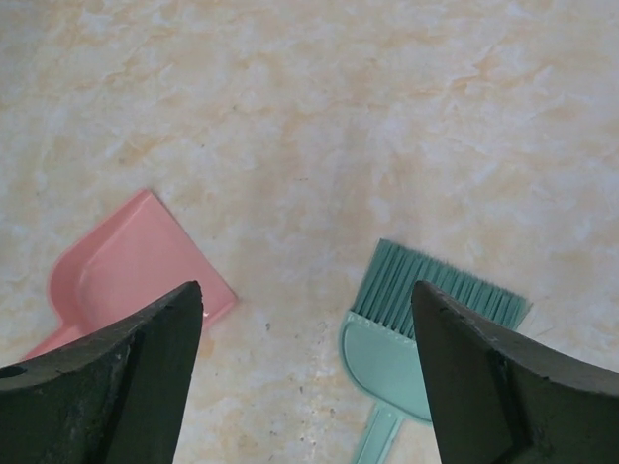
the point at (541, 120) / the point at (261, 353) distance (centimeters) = 29
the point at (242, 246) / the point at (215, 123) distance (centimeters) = 13
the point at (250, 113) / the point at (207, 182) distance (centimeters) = 8
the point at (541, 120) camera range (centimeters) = 34
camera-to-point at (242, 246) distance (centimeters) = 38
